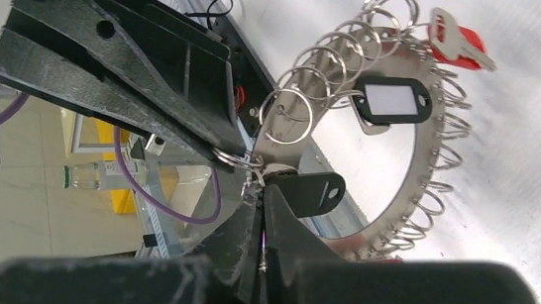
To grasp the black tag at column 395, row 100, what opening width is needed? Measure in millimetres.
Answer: 20 mm.
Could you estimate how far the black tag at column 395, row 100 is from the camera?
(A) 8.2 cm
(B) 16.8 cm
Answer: B
